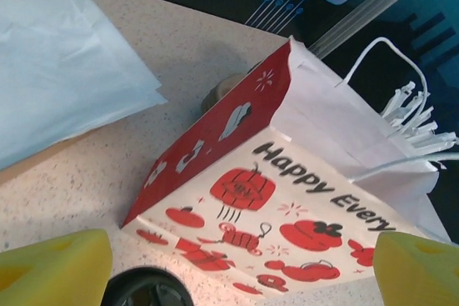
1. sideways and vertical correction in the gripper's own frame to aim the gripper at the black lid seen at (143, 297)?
7.3 cm to the left; 14.9 cm down
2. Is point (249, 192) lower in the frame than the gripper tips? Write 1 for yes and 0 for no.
0
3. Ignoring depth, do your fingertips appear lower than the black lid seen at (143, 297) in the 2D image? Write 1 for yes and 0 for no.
0
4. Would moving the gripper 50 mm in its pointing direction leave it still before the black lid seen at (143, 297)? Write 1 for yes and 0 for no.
1
